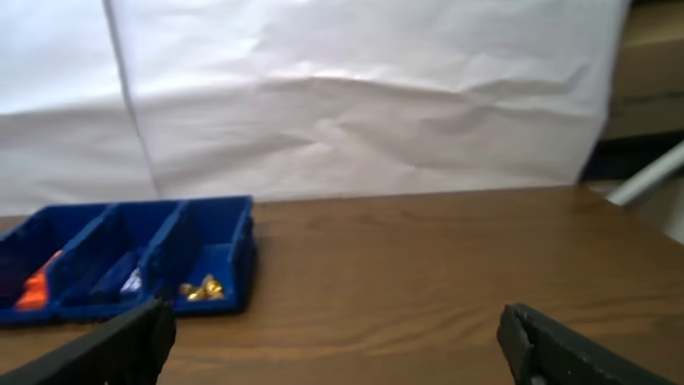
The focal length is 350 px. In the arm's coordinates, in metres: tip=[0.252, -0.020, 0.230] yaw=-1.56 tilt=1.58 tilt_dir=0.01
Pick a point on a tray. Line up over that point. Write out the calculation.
Tray: at (230, 214)
Going straight down, the gripper lands: below the picture
Offset right in the picture ≈ -0.176 m
Offset up in the picture ≈ 0.368 m
Picture right, in the arm's axes = (cos(yaw), sin(yaw)) = (cos(-1.56), sin(-1.56)) = (0.011, -1.000)
Picture up, in the arm's axes = (-sin(yaw), cos(yaw)) = (1.000, 0.011)
Move = offset right × picture right + offset up × picture up = -0.176 × (0.011, -1.000) + 0.368 × (1.000, 0.011) = (0.366, 0.180) m
Goal = tip + move = (0.252, -0.020) + (0.366, 0.180) = (0.618, 0.160) m
Length of the move = √(0.366² + 0.180²) = 0.408 m
Lined up already (within 0.02 m)? 0.408 ≥ 0.02, so no
